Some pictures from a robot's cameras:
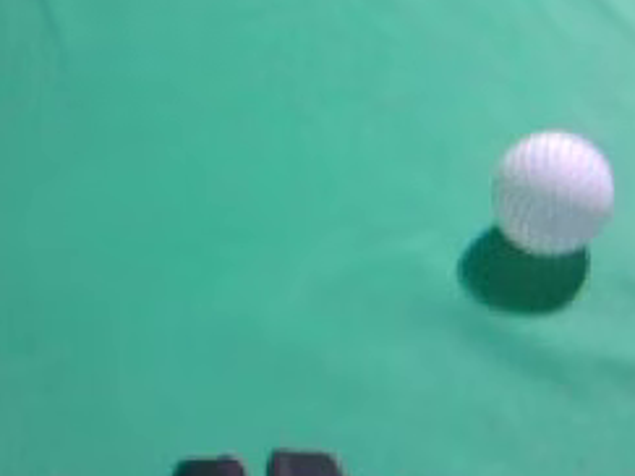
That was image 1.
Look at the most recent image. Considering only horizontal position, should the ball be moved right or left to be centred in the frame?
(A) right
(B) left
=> B
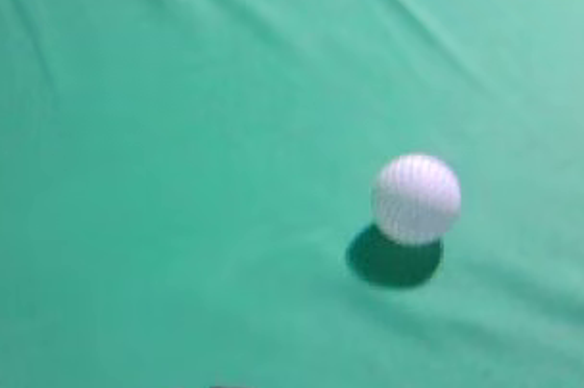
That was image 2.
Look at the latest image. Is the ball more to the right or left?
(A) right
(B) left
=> A
